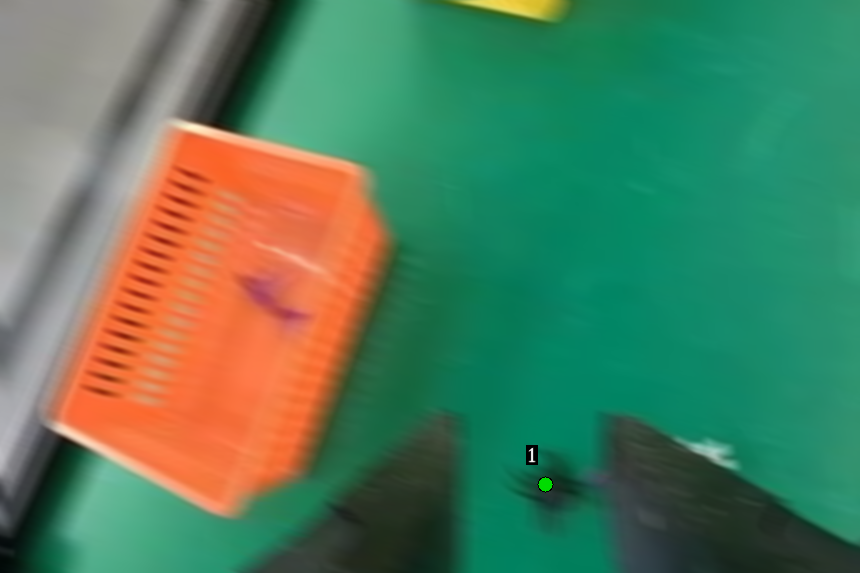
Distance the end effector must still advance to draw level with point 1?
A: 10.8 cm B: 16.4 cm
B: 16.4 cm
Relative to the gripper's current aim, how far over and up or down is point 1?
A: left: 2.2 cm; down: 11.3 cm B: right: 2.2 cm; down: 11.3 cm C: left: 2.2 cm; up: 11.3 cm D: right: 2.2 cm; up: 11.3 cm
B: right: 2.2 cm; down: 11.3 cm
